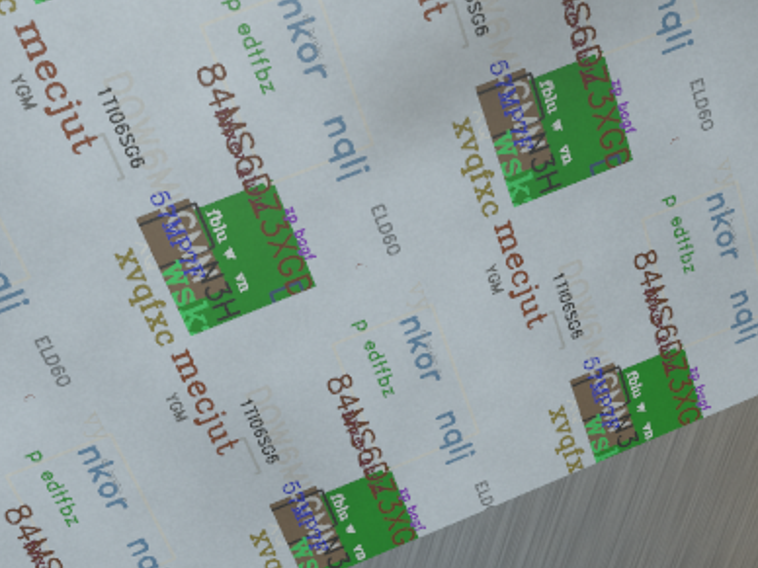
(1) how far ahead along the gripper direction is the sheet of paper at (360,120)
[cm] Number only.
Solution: 8.3
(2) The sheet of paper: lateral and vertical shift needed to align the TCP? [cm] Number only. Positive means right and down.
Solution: [-0.5, -3.2]
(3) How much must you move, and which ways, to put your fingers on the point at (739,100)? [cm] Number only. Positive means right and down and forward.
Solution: [7.4, -3.2, 9.8]
